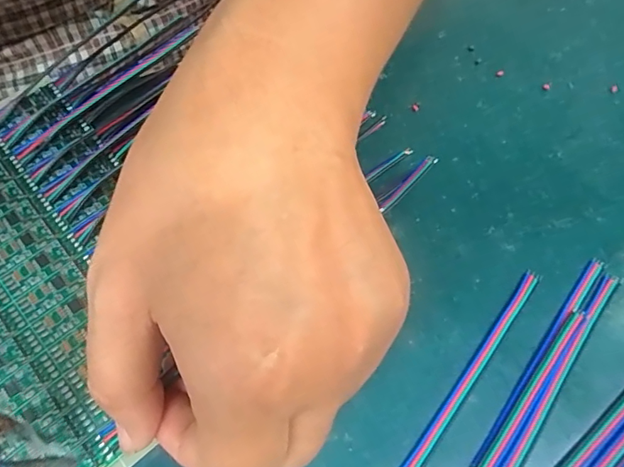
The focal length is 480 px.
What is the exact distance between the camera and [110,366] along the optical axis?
0.128 metres

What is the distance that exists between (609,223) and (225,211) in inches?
6.84

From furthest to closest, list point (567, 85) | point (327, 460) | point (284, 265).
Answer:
point (567, 85) > point (327, 460) > point (284, 265)

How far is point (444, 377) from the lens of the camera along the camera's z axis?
0.176m

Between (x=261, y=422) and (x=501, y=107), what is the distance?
187 millimetres

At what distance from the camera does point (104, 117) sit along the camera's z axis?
0.692 ft

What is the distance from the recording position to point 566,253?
198mm

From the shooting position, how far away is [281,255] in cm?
11.2

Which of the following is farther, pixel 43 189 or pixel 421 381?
pixel 43 189

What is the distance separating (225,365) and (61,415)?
0.098 meters

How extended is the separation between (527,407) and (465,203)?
84 mm

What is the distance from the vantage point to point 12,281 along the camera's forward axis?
7.09 inches

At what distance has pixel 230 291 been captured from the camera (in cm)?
10.5

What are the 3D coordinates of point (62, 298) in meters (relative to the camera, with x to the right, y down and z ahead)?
(-0.095, 0.025, 0.178)

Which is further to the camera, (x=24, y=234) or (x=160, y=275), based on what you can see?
(x=24, y=234)

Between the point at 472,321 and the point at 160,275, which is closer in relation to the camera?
the point at 160,275

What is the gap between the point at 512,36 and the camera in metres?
0.249

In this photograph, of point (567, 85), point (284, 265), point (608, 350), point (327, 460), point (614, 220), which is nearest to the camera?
point (284, 265)

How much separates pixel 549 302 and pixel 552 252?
0.075 feet

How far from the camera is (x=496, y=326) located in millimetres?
184

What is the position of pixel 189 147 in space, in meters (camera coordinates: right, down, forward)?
(-0.030, -0.021, 0.117)

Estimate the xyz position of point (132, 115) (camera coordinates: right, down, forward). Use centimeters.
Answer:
(-7.9, -5.2, 20.9)

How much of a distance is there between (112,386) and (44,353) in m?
0.058
